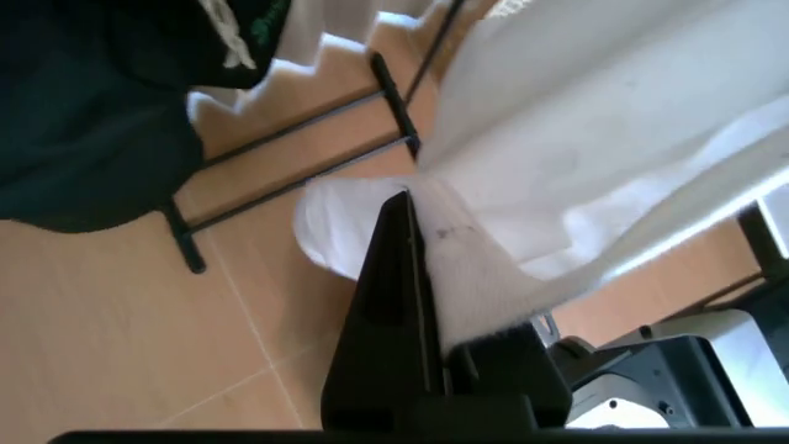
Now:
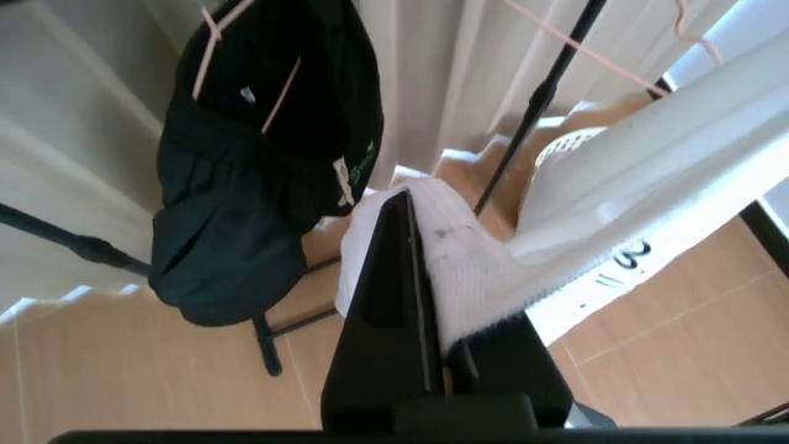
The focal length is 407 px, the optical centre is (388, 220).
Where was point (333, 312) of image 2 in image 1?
[256, 203]
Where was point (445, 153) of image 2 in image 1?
[380, 17]
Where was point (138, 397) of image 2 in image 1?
[38, 306]
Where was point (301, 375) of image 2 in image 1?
[229, 271]
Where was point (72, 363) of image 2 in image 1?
out of view
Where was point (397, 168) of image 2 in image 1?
[324, 36]
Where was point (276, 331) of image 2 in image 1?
[194, 226]
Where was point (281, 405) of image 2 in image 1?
[209, 302]
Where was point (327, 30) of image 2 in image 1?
out of view
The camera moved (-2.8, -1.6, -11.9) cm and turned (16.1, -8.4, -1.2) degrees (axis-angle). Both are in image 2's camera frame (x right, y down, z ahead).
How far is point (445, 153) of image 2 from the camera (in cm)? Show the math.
Match in image 1: (380, 17)
Lens distortion: small
With the camera's turn undone = (380, 17) rotated by (-16.1, 8.4, 1.2) degrees = (441, 145)
Shift in y = 145 - 153 = -8 px, too small to triangulate
Depth by eye: about 151.5 cm
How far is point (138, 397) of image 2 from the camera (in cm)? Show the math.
Match in image 1: (38, 306)
Lens distortion: small
With the camera's turn undone = (38, 306) rotated by (-16.1, 8.4, 1.2) degrees = (101, 412)
Shift in x = 101 - 138 = -37 px
Pixels from centre = 101 - 388 = -287 px
Depth = (focal length * move right - pixels from centre * move ahead) / shift = (407 * (-2.8) - (-287) * (-11.9)) / (-37) = (-1139.6 - 3415.3) / (-37) = -4554.9 / (-37) = 123.1 cm
